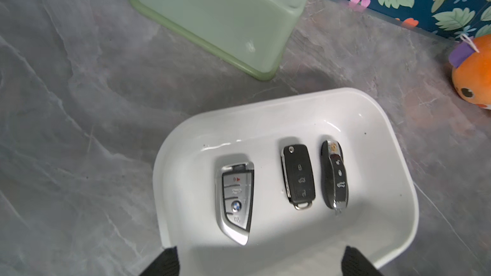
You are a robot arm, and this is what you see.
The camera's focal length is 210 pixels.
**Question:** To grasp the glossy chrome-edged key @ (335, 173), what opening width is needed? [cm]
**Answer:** 2.8 cm.

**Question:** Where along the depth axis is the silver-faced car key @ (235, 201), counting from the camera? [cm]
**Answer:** 21.5 cm.

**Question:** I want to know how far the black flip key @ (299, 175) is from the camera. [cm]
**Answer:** 23.8 cm.

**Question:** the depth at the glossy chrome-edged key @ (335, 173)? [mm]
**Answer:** 250 mm.

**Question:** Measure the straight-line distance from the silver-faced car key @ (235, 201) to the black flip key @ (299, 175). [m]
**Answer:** 0.074 m.

